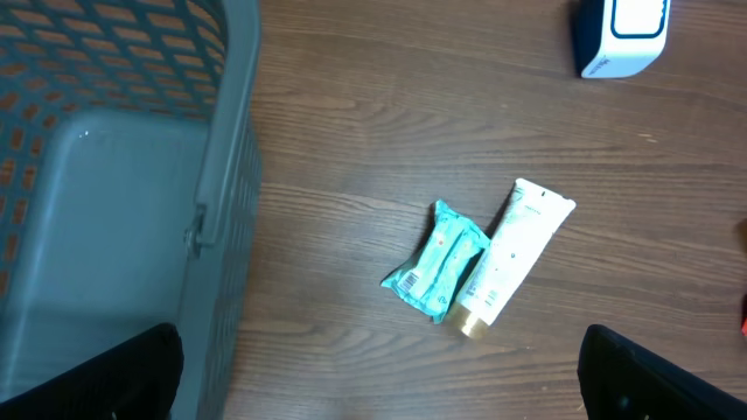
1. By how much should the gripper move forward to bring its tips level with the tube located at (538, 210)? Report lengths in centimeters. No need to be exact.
The fingertips would draw even with the tube located at (538, 210) after a forward move of 34 centimeters.
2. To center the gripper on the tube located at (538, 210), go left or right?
Relative to the gripper, the tube located at (538, 210) is on the right.
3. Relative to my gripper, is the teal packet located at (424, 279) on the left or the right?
To bring the tool in line with the teal packet located at (424, 279), nudge it right.
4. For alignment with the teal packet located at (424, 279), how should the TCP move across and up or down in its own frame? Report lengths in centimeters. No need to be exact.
To center the teal packet located at (424, 279) on the tool axis, the gripper moves 6 centimeters to the right and 19 centimeters down.
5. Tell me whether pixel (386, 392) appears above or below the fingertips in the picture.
In the picture, pixel (386, 392) is below the fingertips.
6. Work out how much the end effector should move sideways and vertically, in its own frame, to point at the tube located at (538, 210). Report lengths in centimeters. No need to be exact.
The sideways and vertical offset from the gripper's axis to the tube located at (538, 210) is 20 centimeters to the right and 13 centimeters down.
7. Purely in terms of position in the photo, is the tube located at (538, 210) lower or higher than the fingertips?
In the photo, the tube located at (538, 210) appears higher than the fingertips.
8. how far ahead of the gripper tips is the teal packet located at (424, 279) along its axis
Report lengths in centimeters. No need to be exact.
To be level with the teal packet located at (424, 279), the gripper must still advance 29 centimeters.
